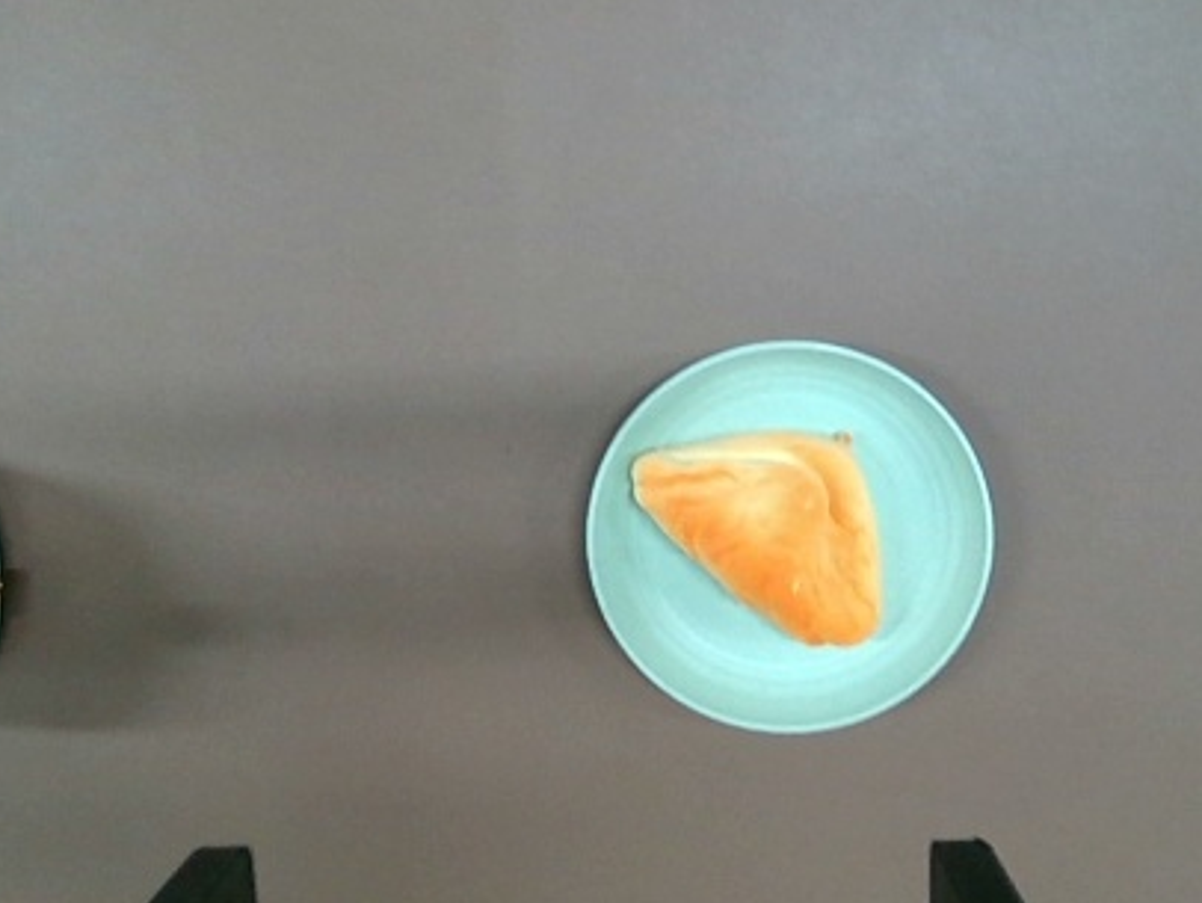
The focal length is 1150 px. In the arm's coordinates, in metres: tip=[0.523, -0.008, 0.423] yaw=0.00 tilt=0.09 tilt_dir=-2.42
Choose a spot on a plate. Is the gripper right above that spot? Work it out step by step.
Plate: at (694, 640)
Going straight down, the gripper lands at: (717, 392)
Offset right in the image ≈ -0.013 m
Offset up in the image ≈ -0.128 m
Image right, in the arm's axes = (cos(yaw), sin(yaw)) = (cos(0.00), sin(0.00)) = (1.000, 0.000)
Image up, in the arm's axes = (-sin(yaw), cos(yaw)) = (0.000, 1.000)
Move = offset right × image right + offset up × image up = -0.013 × (1.000, 0.000) + (-0.128) × (0.000, 1.000) = (-0.013, -0.128) m
Target = tip + move = (0.523, -0.008) + (-0.013, -0.128) = (0.510, -0.136) m
Distance to move = √((-0.013)² + (-0.128)²) = 0.129 m
Lined up (within 0.02 m)? 0.129 ≥ 0.02, so no
